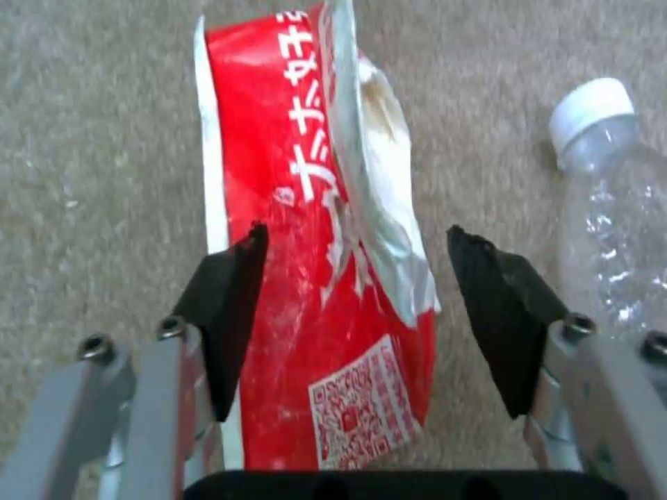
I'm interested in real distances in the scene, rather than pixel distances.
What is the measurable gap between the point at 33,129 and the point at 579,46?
288 millimetres

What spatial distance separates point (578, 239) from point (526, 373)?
0.331 feet

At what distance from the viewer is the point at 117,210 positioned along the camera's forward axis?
0.14 m

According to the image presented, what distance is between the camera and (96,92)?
6.00 inches

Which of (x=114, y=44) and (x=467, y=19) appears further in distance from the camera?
(x=467, y=19)

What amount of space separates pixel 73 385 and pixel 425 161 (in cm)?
15.1

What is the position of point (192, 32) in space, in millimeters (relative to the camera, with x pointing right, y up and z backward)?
(-71, 82, -168)

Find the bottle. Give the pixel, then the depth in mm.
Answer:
(604, 195), 160 mm

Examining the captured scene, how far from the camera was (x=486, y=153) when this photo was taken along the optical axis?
174 millimetres

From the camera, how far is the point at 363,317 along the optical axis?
127 millimetres

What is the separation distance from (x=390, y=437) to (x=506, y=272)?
2.52 inches

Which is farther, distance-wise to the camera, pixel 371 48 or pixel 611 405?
pixel 371 48

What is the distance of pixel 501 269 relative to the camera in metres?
0.10

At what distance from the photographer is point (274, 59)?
0.14 meters

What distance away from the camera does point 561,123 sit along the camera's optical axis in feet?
0.55

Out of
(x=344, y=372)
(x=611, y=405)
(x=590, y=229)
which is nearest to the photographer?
(x=611, y=405)

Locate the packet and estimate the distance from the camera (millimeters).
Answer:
[319,278], 128 millimeters

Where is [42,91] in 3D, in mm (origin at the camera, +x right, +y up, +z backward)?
(-129, 53, -149)

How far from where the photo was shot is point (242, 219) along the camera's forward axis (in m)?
0.13
